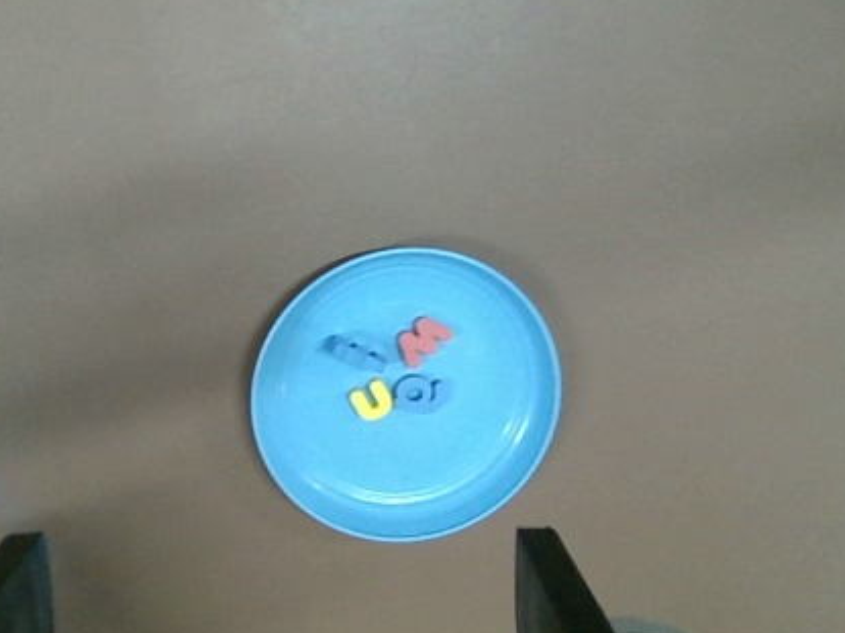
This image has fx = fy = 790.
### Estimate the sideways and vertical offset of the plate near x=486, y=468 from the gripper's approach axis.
right by 11.5 centimeters, then down by 12.6 centimeters

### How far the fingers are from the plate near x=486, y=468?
39.2 centimeters

